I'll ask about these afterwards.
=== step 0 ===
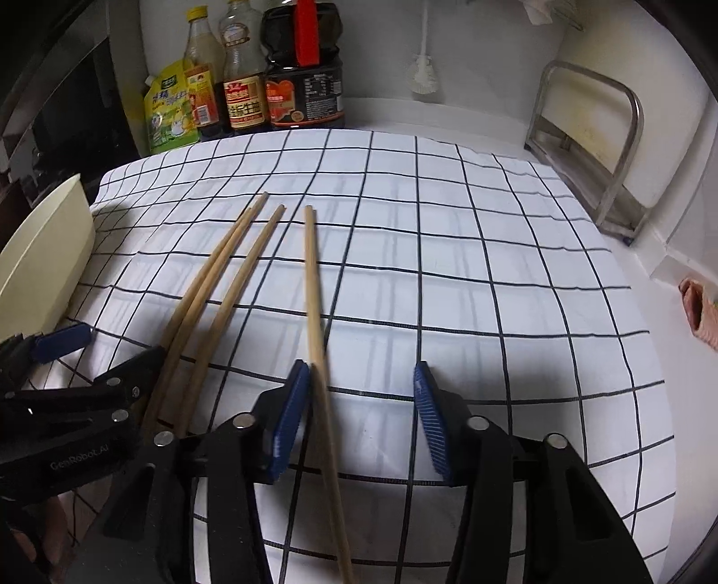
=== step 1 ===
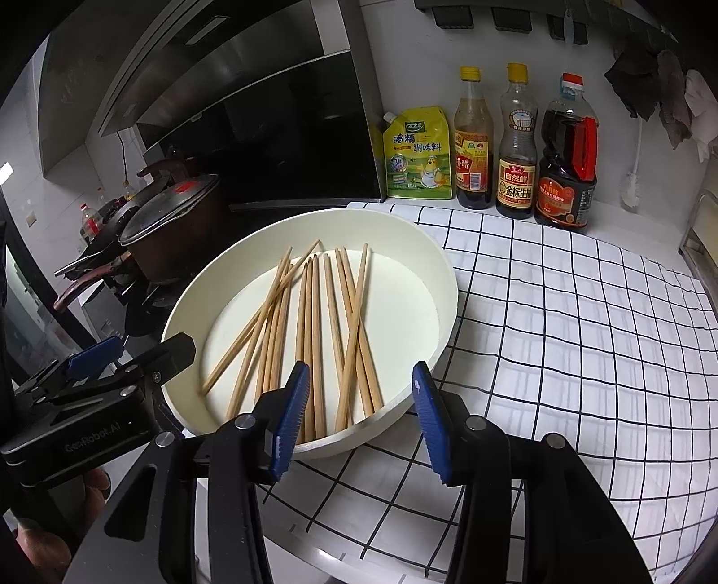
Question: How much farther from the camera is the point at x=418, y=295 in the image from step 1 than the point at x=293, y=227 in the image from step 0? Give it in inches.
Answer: 3.6 inches

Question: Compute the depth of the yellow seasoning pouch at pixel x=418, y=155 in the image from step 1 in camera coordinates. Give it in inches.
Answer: around 17.4 inches

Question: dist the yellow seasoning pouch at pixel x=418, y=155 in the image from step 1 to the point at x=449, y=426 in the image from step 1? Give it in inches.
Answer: around 19.2 inches

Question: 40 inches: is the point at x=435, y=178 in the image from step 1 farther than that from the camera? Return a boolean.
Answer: false

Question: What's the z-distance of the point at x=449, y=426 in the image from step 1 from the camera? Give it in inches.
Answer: around 3.0 inches

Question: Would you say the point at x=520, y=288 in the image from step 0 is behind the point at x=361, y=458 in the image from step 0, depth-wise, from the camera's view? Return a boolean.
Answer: true

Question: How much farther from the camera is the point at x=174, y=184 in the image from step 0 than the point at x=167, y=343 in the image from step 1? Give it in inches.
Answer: 5.3 inches

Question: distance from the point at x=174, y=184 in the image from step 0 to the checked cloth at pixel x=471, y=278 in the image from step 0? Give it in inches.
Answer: around 13.0 inches

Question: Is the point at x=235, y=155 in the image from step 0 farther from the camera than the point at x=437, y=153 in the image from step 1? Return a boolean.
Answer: false

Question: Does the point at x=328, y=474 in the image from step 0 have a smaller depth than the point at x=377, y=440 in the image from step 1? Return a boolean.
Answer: true

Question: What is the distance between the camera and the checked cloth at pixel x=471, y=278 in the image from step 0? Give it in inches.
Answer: around 6.4 inches

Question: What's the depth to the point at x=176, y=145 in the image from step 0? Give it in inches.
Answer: around 13.4 inches

